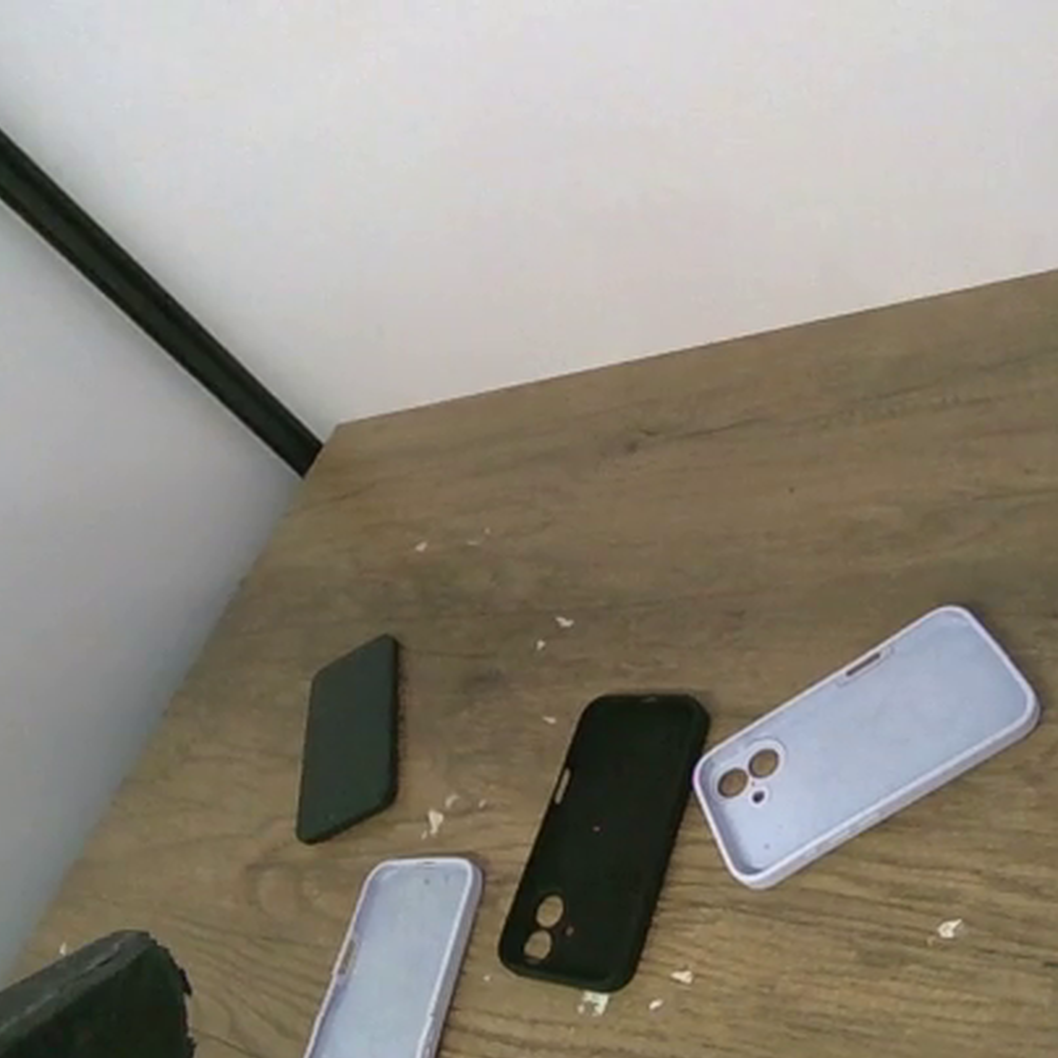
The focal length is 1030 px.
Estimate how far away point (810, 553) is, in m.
0.55
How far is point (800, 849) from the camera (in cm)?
44.6
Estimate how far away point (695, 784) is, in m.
0.50
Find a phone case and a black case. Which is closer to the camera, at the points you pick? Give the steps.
Phone case: pixel (938, 700), depth: about 45.4 cm
Black case: pixel (601, 857), depth: about 50.1 cm
Depths: 45.4 < 50.1
Answer: phone case
